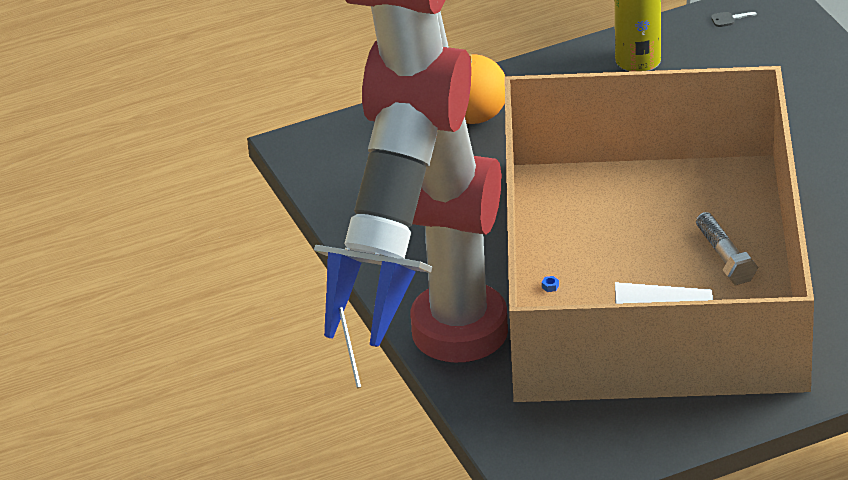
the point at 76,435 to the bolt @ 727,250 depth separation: 1.24 metres
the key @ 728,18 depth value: 3.60 metres
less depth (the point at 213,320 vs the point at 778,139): The point at 778,139
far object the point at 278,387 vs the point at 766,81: The point at 278,387
